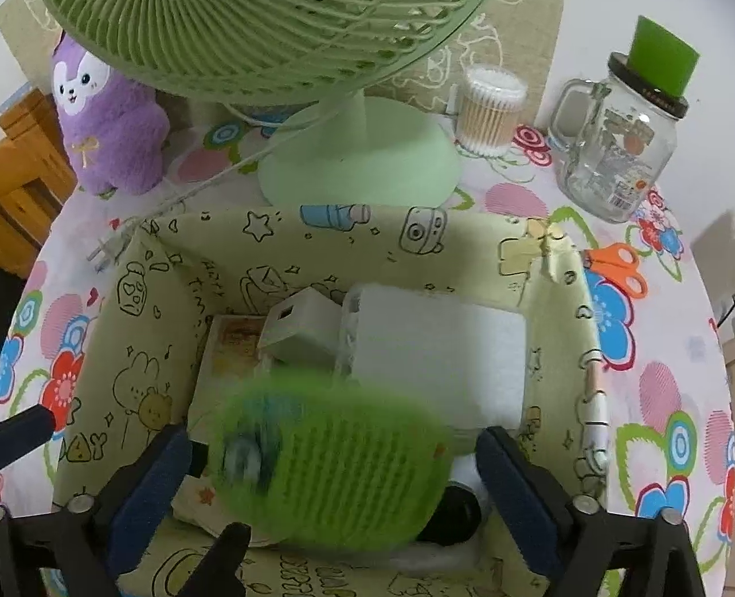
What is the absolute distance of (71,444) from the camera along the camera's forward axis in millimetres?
90

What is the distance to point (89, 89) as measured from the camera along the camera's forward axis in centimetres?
19.8

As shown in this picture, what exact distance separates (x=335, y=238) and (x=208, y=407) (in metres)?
0.110

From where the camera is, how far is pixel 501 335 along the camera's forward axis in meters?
0.149

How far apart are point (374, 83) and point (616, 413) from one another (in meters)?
0.244

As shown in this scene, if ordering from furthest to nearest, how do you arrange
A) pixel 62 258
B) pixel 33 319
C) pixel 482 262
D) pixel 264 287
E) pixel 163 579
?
pixel 62 258, pixel 33 319, pixel 264 287, pixel 482 262, pixel 163 579

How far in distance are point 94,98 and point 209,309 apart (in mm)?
237

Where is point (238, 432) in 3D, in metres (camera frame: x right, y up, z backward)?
(-0.040, -0.042, -0.100)

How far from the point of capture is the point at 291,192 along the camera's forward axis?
265mm

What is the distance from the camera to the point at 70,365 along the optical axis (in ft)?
0.672

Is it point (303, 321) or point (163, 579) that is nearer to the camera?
point (163, 579)

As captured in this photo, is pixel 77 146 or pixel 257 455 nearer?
pixel 257 455

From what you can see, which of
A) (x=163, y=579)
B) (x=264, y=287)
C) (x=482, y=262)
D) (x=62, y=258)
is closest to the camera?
(x=163, y=579)

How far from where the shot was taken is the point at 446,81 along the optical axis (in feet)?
1.017

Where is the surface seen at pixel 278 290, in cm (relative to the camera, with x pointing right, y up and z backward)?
(-4.3, 0.4, -16.8)

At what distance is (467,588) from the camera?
10.4cm

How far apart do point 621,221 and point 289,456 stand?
12.87 inches

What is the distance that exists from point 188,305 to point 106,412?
0.251 ft

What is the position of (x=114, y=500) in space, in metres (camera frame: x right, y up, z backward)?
(-0.058, -0.046, -0.056)

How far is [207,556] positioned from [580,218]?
33.7 cm

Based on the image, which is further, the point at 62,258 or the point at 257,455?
the point at 62,258

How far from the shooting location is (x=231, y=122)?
13.48 inches

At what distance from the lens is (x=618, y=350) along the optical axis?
0.678 ft
